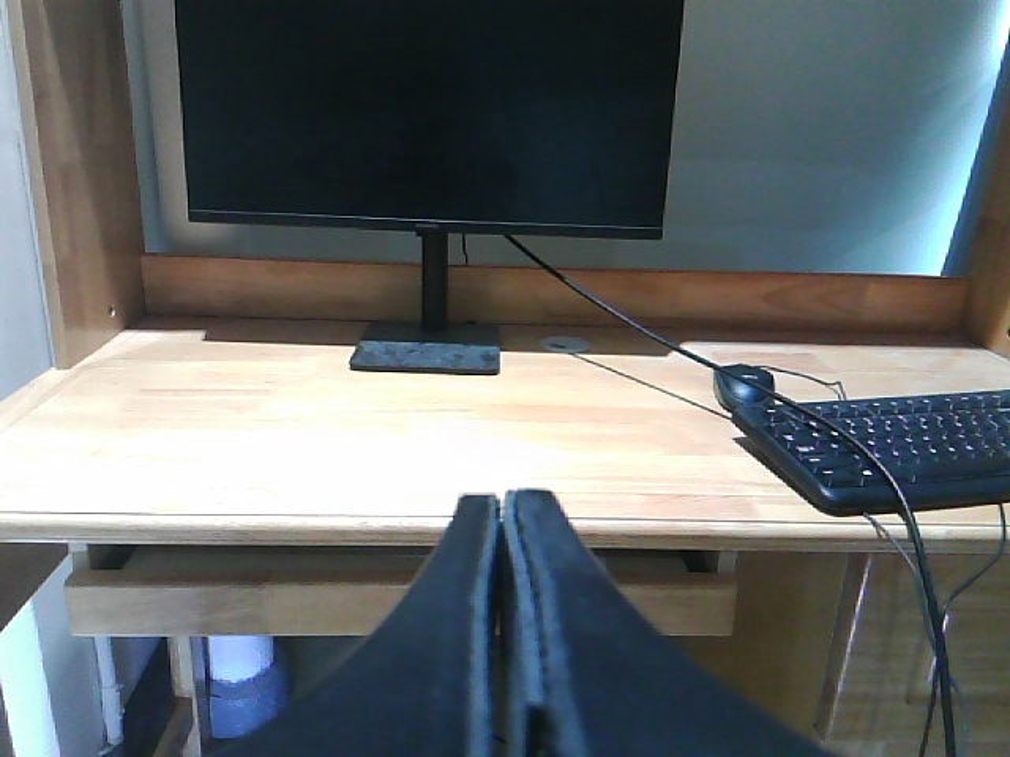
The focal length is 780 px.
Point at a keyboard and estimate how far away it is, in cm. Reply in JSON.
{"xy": [900, 450], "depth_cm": 69.3}
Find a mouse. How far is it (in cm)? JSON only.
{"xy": [742, 384], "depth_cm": 83.5}
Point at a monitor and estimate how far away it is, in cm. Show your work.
Pixel: (428, 111)
Opposite edges: (187, 187), (666, 187)
Size in pixels = 666 − 187 = 479 px
True size ≈ 54.1 cm
Depth = focal length × true size ÷ size in pixels = 780 × 54.1 ÷ 479 = 88.1 cm
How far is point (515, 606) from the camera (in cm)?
10.0
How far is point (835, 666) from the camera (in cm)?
73.0
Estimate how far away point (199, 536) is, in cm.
58.9
